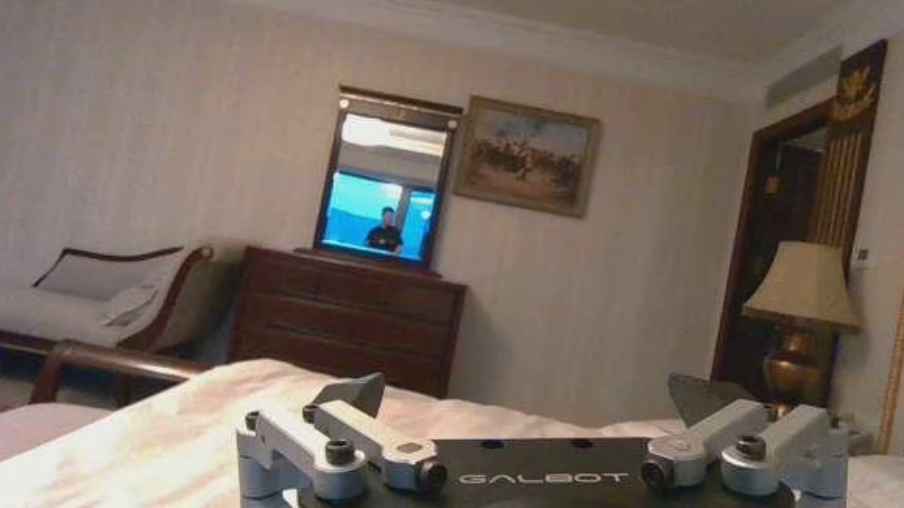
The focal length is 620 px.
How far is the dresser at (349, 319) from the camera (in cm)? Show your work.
Physical size ≈ 110.7 cm
Edges: (238, 300), (456, 338)
Size in pixels = sqrt((456 - 238)^2 + (338 - 300)^2) = 221 px
Distance from the camera = focal length * physical size / size in pixels = 620 * 110.7 / 221 = 310.6 cm
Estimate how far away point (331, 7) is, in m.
3.628
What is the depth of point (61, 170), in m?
3.502
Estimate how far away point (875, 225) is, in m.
2.433
